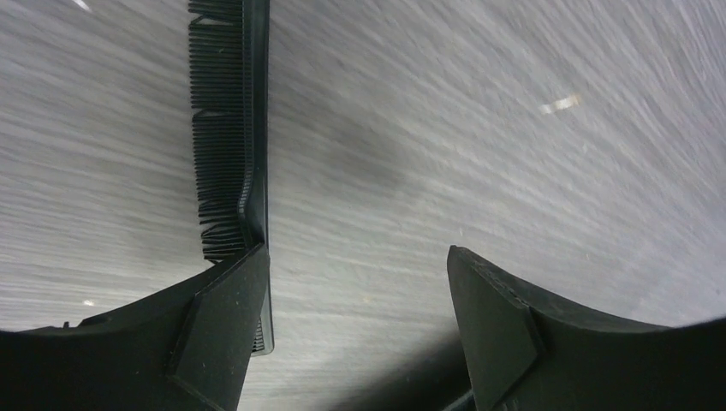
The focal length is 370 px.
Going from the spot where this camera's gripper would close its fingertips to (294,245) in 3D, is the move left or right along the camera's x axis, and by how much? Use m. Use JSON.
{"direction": "left", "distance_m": 0.026}

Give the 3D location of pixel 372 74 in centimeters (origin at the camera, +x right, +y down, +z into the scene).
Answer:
(0.4, -4.8, 13.5)

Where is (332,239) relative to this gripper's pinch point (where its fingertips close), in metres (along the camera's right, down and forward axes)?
(-0.011, -0.003, 0.018)

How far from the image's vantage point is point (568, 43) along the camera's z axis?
0.164 m

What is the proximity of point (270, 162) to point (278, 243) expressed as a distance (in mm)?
38

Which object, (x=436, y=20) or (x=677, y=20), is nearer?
(x=436, y=20)

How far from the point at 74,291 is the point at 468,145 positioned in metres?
0.168

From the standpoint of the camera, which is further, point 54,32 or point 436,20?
point 436,20

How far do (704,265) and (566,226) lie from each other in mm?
292

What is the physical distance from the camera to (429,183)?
0.174 m

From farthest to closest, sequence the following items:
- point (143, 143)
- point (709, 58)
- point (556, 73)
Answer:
point (709, 58) > point (556, 73) > point (143, 143)

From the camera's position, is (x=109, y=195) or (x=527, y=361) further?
(x=109, y=195)

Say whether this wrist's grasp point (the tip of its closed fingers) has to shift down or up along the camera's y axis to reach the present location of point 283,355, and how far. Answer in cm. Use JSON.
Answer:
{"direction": "down", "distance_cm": 6.1}

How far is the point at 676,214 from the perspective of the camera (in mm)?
305

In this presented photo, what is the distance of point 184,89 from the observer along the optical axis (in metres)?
0.113

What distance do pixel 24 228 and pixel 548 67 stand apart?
20.9cm

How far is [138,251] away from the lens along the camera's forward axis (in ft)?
0.437

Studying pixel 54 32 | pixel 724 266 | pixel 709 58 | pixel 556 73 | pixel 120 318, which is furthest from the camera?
pixel 724 266

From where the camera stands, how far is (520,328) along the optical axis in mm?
80

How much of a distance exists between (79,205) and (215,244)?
4.5 centimetres

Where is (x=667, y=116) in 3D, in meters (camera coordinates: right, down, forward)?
(0.188, -0.056, 0.226)

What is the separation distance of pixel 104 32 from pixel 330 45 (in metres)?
0.064

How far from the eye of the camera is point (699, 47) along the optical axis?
203 millimetres

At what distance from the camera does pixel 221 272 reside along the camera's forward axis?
10.6 centimetres

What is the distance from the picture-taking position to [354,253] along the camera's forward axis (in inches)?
6.99

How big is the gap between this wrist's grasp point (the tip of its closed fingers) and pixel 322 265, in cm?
3.0

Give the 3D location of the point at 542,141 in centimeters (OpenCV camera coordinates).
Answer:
(9.3, -3.3, 19.1)
